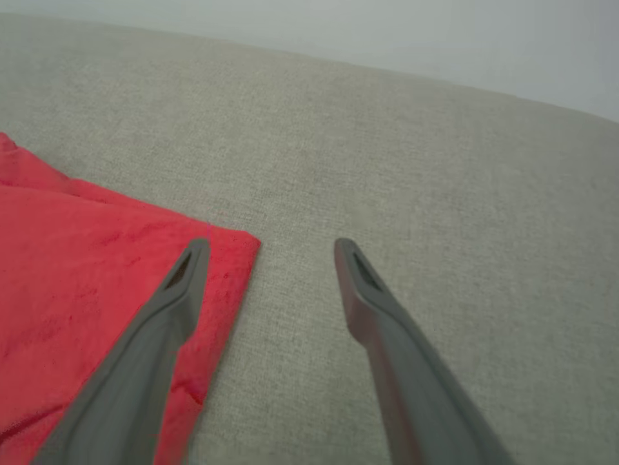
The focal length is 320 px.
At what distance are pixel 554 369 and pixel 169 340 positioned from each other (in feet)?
0.727

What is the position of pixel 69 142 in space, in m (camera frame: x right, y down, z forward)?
(-0.200, -0.076, 0.238)

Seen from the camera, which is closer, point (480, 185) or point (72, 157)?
point (72, 157)

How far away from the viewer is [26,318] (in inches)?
5.71

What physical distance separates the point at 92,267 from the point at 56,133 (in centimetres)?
15.8

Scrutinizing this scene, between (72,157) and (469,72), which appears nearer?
(72,157)

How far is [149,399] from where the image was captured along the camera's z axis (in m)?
0.062

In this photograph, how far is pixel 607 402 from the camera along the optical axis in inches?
7.55

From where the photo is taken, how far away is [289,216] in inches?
8.90

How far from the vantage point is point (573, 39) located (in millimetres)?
454

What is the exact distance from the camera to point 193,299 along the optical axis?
0.084 metres

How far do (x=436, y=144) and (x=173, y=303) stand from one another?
0.280 meters

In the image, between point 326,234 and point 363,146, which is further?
point 363,146

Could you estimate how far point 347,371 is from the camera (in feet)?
0.585

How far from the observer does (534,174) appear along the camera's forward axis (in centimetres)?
29.1

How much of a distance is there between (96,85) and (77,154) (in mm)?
103

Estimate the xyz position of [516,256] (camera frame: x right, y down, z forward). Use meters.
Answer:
(0.143, 0.016, 0.236)

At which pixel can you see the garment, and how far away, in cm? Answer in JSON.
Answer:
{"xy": [18, 291], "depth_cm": 15.0}
